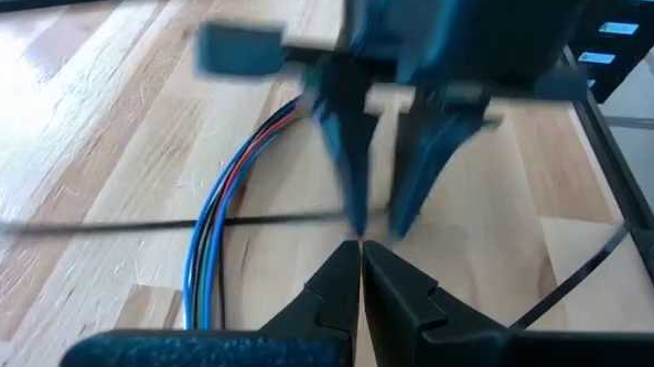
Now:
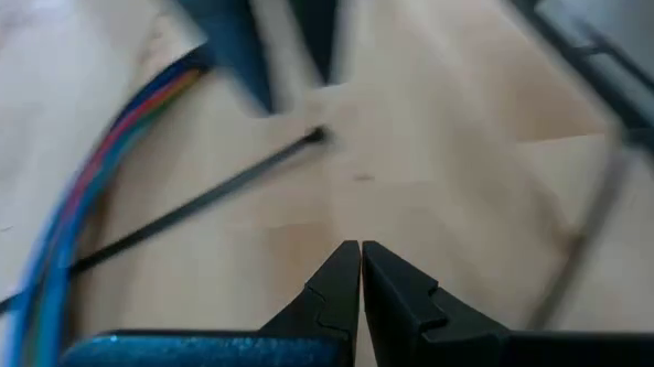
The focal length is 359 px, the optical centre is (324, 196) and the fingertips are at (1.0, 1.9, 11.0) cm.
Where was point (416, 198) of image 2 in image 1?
[454, 243]
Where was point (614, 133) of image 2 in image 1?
[616, 227]
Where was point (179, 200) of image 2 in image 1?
[284, 208]
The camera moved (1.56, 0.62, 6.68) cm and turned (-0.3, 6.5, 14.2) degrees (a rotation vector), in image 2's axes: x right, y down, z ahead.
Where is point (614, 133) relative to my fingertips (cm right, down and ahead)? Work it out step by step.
In image 1: (616, 227)
Lens distortion: small
With the camera's turn undone = (616, 227) rotated by (0.3, -6.5, -14.2) degrees = (553, 161)
Parallax in x = 553 - 614 = -61 px
Pixels from centre = 553 - 324 = 229 px
Depth = (focal length · move right - pixels from centre · move ahead) / parallax = (359 · 1.56 - 229 · 6.68) / (-61) = (560.04 - 1529.72) / (-61) = -969.68 / (-61) = 15.9 cm
Right of the camera ≈ 13.1 cm
Down from the camera ≈ -2.8 cm
Offset = (right, down, depth) - fingertips = (13.1, -2.8, 15.9) - (1.0, 1.9, 11.0) = (12.1, -4.7, 4.9) cm
Between the fingers? no
